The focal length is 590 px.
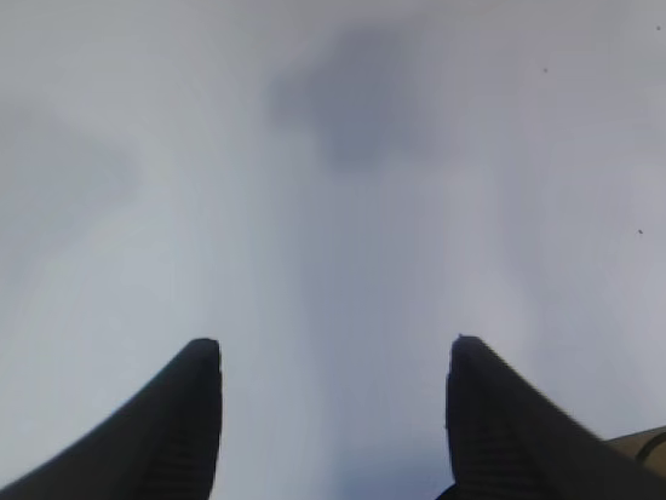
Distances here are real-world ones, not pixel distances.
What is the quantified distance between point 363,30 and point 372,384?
0.172 m

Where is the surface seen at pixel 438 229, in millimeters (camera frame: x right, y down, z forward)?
(53, -10, 296)

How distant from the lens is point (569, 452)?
0.079 metres

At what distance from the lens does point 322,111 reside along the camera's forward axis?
28.2 centimetres

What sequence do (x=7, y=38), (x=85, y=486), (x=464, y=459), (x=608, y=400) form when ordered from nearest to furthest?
1. (x=85, y=486)
2. (x=464, y=459)
3. (x=7, y=38)
4. (x=608, y=400)

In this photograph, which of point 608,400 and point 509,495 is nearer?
point 509,495

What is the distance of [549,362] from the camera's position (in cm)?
31.2

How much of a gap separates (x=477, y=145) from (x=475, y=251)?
0.053 meters

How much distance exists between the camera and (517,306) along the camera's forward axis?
12.07 inches

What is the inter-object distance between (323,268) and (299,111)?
7.6cm

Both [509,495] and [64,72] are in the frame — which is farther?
[64,72]

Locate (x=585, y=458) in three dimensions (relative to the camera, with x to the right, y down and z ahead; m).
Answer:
(0.032, 0.026, 0.078)

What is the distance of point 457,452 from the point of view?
11.4 centimetres

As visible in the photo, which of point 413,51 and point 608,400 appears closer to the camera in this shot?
point 413,51

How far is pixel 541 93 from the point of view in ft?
0.976

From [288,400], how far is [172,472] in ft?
0.680

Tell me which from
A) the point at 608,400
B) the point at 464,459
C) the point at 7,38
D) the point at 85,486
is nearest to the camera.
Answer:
the point at 85,486

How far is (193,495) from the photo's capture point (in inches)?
3.96

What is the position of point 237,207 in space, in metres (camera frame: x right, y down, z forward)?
(-0.045, -0.020, 0.280)

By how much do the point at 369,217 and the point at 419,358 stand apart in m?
0.075

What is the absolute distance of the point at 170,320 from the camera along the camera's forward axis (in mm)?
280

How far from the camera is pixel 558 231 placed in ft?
1.005

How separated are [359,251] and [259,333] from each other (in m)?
0.062
